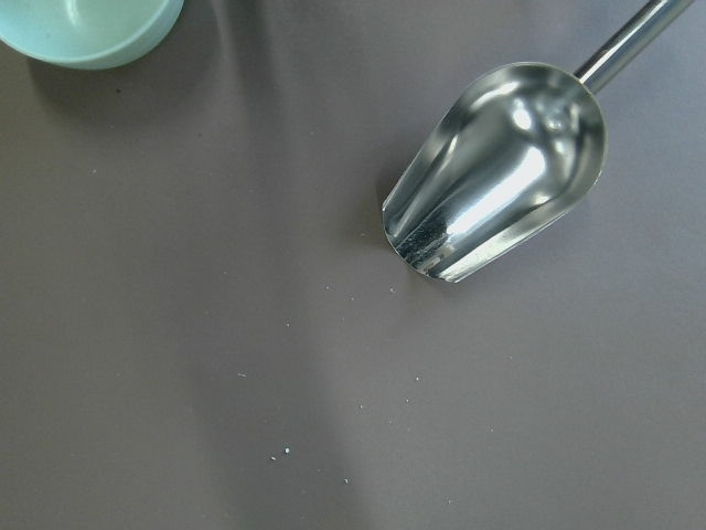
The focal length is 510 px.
Query: Locate the polished steel scoop with one point.
Result: (496,166)
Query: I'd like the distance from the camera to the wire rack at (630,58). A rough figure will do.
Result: I don't see a wire rack.
